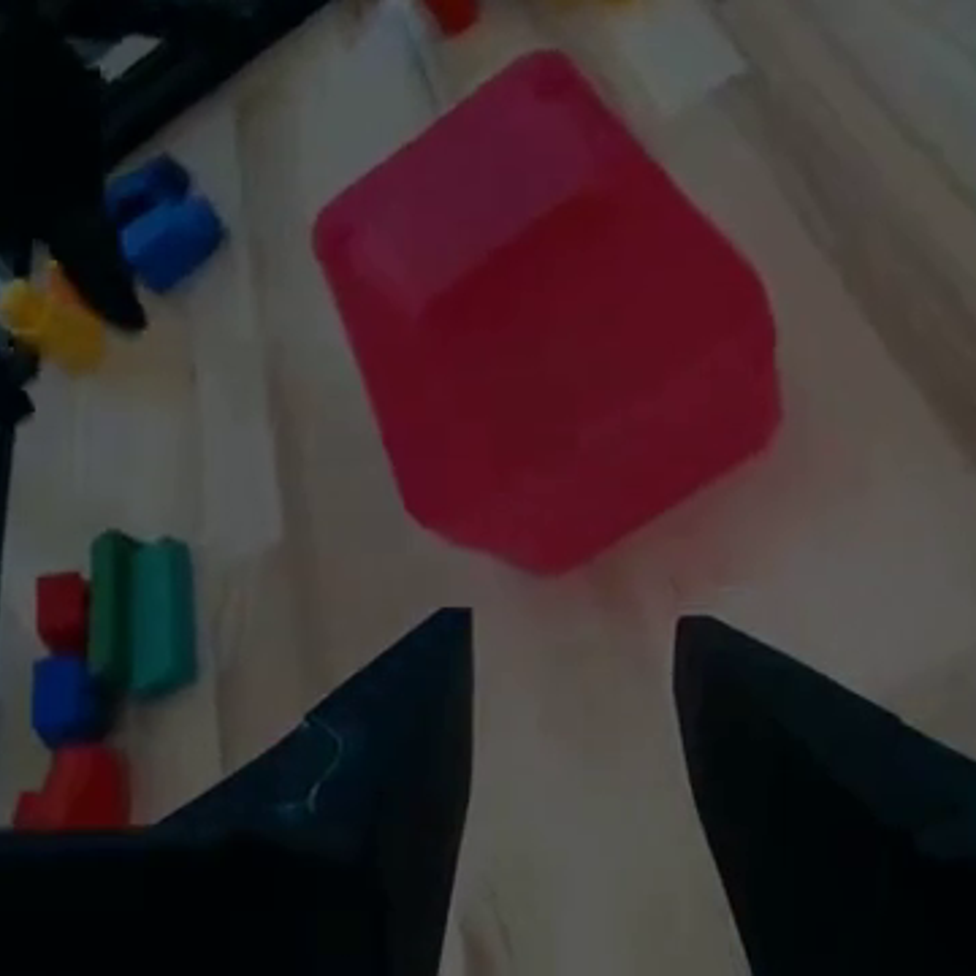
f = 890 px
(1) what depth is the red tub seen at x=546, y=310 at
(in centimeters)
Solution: The camera is 37.9 centimeters from the red tub seen at x=546, y=310.
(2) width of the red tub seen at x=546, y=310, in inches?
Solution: 5.0 inches
